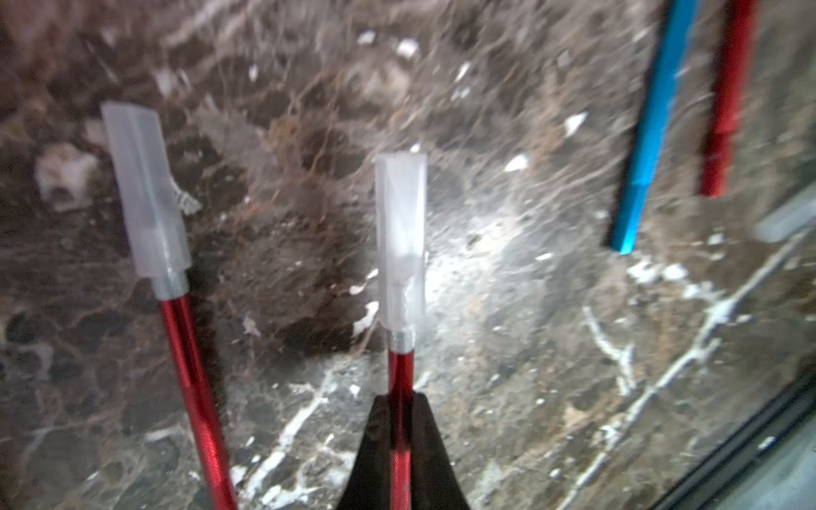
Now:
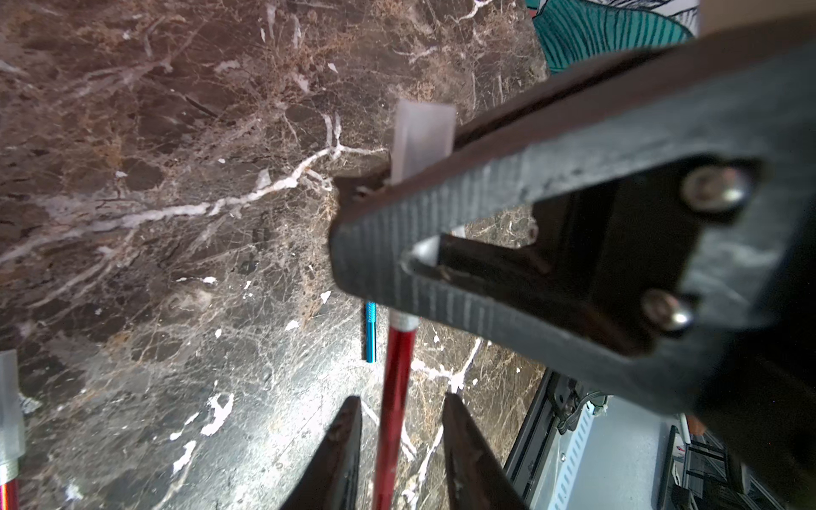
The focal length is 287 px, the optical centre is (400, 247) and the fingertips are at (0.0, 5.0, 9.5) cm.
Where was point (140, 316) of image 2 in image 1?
[309, 96]
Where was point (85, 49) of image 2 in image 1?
out of view
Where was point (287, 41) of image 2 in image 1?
out of view
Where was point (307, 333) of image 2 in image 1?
[536, 183]
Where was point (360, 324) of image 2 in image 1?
[614, 187]
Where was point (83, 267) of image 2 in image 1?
out of view
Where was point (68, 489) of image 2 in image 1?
[244, 321]
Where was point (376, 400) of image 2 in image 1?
[603, 310]
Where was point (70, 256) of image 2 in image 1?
out of view
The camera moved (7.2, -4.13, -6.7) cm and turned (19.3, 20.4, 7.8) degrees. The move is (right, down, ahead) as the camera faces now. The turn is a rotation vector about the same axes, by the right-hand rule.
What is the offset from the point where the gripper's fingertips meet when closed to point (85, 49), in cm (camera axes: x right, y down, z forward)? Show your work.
In image 1: out of view, so can't triangulate
Depth by eye ≈ 14.3 cm
Right of the camera ≈ -15.8 cm
Down from the camera ≈ -9.3 cm
Offset = (right, down, depth) − fingertips = (-15.8, -9.3, 14.3) − (0.0, 5.0, 9.5) = (-15.8, -14.3, 4.8) cm
Would the fingertips close on that exact spot? no
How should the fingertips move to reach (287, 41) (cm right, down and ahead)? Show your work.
In image 1: out of view, so can't triangulate
Depth by eye ≈ 20.4 cm
Right of the camera ≈ -8.1 cm
Down from the camera ≈ -13.7 cm
Offset = (right, down, depth) − fingertips = (-8.1, -13.7, 20.4) − (0.0, 5.0, 9.5) = (-8.1, -18.7, 10.9) cm
Would the fingertips close on that exact spot? no
